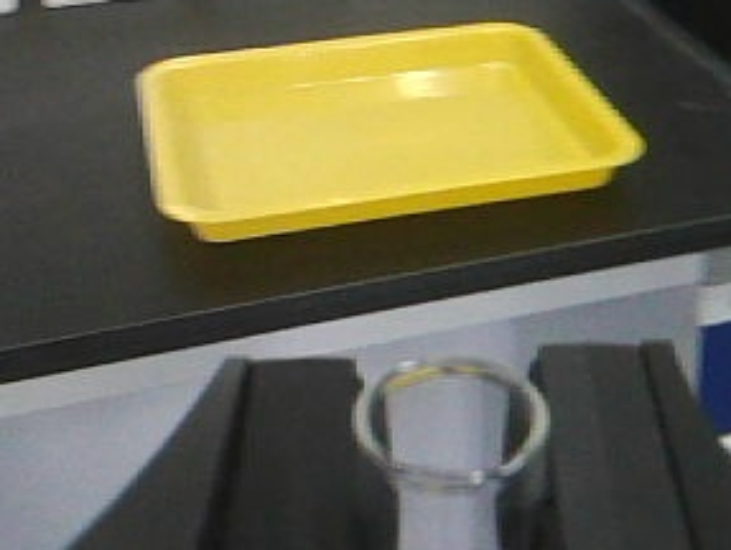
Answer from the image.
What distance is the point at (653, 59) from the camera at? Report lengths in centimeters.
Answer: 104.7 centimeters
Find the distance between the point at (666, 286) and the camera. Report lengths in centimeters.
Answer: 87.1 centimeters
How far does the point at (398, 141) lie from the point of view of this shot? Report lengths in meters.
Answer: 0.942 meters
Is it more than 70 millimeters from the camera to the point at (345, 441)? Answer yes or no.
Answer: Yes
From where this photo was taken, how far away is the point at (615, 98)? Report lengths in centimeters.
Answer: 98.7 centimeters
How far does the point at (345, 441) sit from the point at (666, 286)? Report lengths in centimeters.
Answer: 78.6 centimeters
